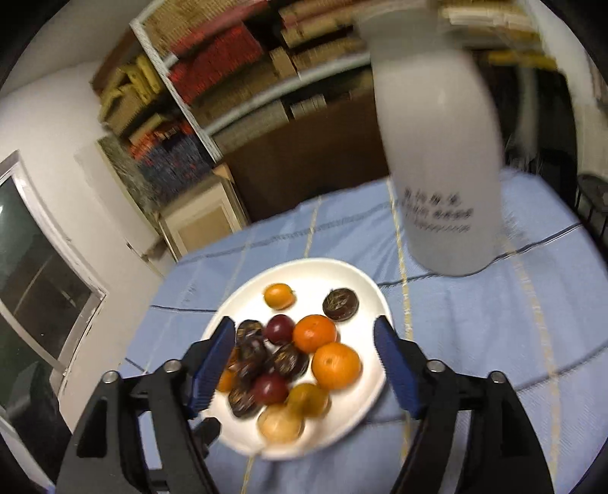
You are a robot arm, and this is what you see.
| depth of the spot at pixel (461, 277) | 23 centimetres |
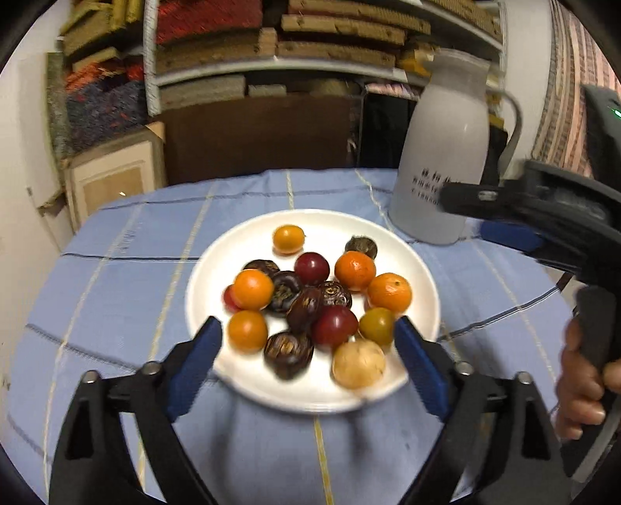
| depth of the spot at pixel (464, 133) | 24 centimetres |
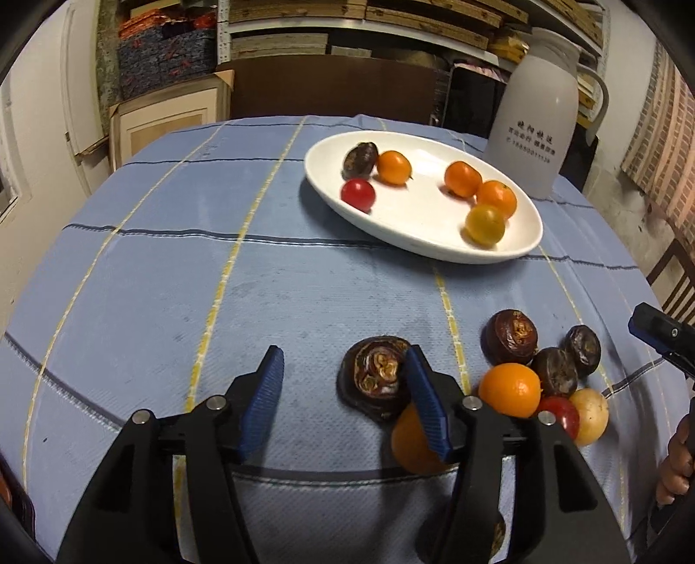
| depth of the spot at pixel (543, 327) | 17 centimetres |
